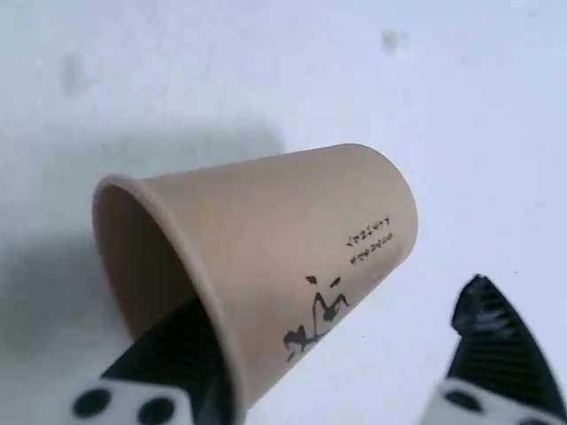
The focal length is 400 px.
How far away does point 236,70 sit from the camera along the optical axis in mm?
179

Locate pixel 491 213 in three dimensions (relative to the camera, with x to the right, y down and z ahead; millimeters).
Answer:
(120, 1, 246)

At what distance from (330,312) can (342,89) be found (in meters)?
0.14

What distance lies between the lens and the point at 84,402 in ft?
0.24

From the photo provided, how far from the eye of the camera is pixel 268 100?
0.607 ft

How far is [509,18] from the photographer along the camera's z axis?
0.955 ft

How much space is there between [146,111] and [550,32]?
322 mm

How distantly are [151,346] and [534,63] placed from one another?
327 mm

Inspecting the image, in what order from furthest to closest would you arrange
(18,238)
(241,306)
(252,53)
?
1. (252,53)
2. (18,238)
3. (241,306)

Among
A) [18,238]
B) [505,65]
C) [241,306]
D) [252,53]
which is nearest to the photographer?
[241,306]

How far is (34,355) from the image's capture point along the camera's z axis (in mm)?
129

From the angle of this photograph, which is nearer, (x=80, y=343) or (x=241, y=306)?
(x=241, y=306)

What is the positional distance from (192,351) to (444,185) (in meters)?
0.18

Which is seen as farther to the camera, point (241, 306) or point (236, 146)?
point (236, 146)

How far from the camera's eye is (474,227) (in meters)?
0.24

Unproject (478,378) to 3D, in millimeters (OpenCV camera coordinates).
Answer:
(38, 35, 84)

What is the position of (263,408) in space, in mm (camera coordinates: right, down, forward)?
(-13, 79, 161)

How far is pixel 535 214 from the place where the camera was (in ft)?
0.87

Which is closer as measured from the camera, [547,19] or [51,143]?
[51,143]

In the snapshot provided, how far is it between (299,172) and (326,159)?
0.01 m

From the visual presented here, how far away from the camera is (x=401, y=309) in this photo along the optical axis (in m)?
0.20

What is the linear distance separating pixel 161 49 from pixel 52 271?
0.314 feet

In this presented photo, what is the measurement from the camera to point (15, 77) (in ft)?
0.45
